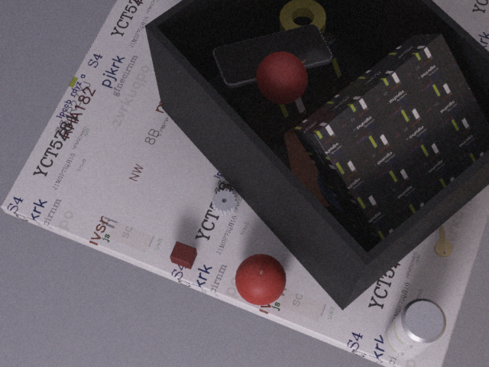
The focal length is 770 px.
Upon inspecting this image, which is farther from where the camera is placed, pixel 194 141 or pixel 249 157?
pixel 194 141

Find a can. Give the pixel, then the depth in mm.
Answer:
(414, 329), 896 mm

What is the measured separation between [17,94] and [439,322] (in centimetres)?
155.0

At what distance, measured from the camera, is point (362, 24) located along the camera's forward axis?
1.122m

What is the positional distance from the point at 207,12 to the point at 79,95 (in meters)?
0.269

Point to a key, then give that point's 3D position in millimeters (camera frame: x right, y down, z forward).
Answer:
(443, 245), at (278, 86, 1071)

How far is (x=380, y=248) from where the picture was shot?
0.843 metres

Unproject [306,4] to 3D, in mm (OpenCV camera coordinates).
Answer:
(90, -257, 1104)

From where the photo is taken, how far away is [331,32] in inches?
47.32

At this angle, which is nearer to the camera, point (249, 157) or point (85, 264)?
point (249, 157)

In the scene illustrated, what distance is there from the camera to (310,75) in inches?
43.21

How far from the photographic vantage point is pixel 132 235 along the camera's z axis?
1079 millimetres

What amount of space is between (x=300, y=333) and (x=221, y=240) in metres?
0.867

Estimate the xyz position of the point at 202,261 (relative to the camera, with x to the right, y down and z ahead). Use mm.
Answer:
(-59, 109, 1065)

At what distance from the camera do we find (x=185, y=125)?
1.102 metres

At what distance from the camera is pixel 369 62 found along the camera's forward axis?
1176mm

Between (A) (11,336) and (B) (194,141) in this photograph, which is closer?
(B) (194,141)

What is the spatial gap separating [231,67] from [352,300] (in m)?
0.351

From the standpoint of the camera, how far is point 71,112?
3.780ft
